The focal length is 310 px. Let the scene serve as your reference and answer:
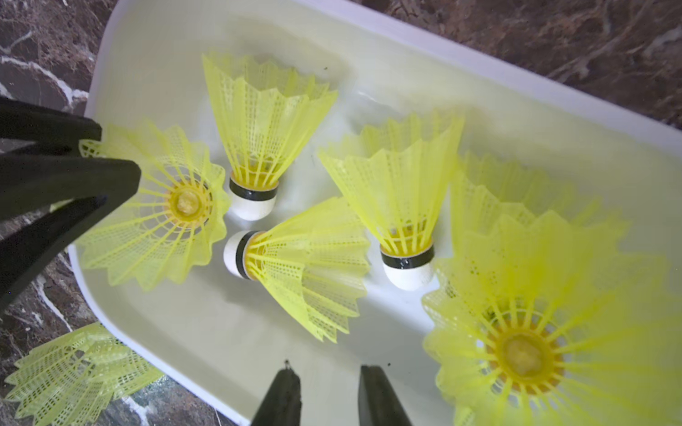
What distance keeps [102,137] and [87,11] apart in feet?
0.446

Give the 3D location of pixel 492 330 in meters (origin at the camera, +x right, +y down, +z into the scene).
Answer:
(0.055, 0.040, 0.114)

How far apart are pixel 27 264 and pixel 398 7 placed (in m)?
0.187

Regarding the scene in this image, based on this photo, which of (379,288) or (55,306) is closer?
(379,288)

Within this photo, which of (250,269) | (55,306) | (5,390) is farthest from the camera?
(5,390)

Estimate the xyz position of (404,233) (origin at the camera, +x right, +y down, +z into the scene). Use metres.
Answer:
(0.027, 0.008, 0.133)

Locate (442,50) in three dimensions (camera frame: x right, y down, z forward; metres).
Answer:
(0.032, -0.048, 0.097)

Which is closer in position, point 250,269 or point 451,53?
point 451,53

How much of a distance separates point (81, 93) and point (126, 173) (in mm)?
151

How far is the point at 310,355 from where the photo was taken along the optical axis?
18.0 cm

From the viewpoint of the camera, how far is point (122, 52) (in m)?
0.126

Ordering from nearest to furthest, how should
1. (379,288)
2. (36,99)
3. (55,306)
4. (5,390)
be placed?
(379,288) < (36,99) < (55,306) < (5,390)

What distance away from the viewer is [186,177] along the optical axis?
0.496 ft

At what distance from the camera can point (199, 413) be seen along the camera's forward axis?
0.225 metres

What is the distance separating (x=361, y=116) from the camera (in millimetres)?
166

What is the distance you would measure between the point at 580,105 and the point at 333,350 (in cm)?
16.2

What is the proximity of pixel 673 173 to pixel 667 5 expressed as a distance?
0.093m

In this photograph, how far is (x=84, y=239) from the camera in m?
0.145

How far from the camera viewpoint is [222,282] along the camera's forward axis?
0.193 metres

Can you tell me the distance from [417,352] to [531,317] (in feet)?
0.272

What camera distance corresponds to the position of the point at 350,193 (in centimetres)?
12.9

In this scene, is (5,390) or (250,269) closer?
(250,269)

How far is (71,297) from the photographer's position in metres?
0.238
